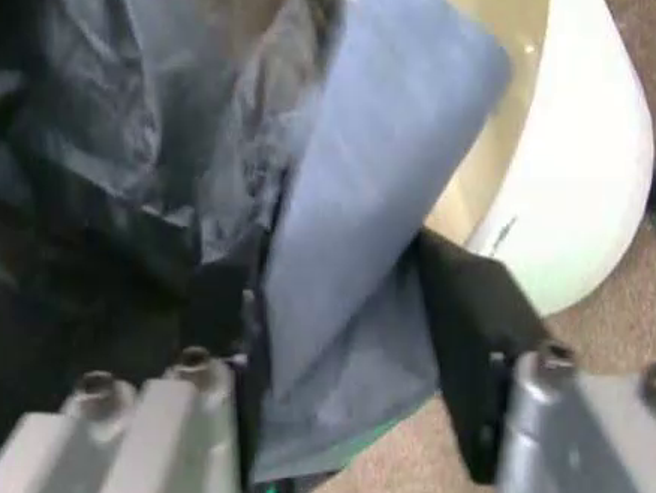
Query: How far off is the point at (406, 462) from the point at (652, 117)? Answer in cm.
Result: ~32.7 centimeters.
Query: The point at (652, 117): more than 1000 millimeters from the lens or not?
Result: No.
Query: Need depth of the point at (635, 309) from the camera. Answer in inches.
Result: ~15.8 inches.
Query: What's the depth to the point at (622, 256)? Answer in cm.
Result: ~41.1 centimeters.
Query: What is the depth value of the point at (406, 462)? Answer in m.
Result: ~0.529 meters.
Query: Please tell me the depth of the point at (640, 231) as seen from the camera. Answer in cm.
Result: ~40.7 centimeters.
